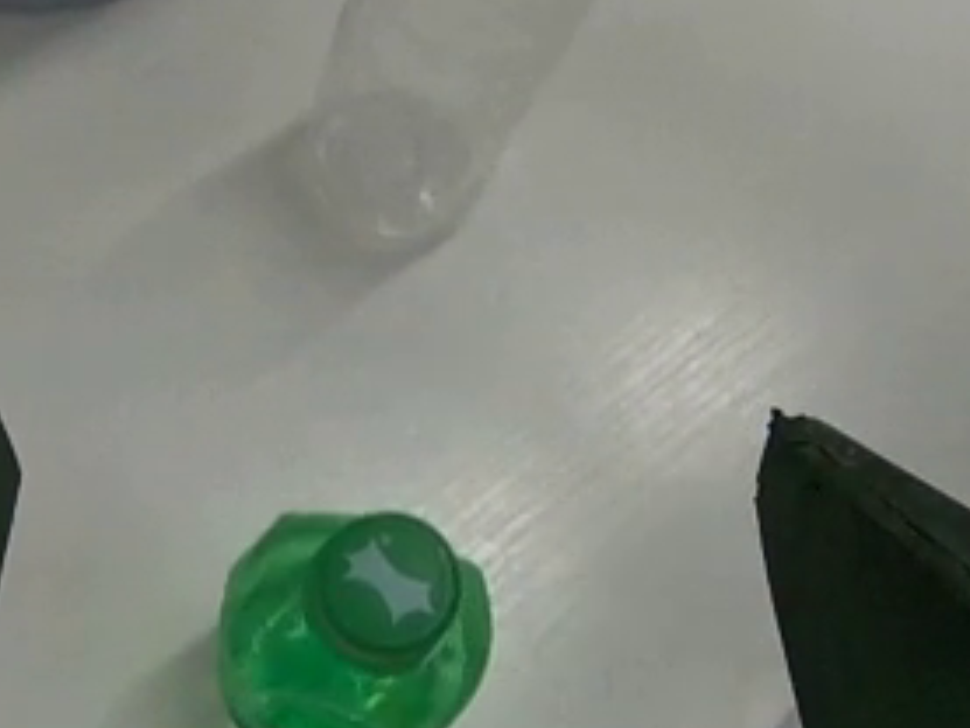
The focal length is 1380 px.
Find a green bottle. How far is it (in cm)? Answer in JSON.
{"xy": [355, 624], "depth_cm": 26.9}
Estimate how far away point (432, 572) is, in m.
0.273
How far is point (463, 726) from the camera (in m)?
0.418
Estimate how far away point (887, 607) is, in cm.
10.7
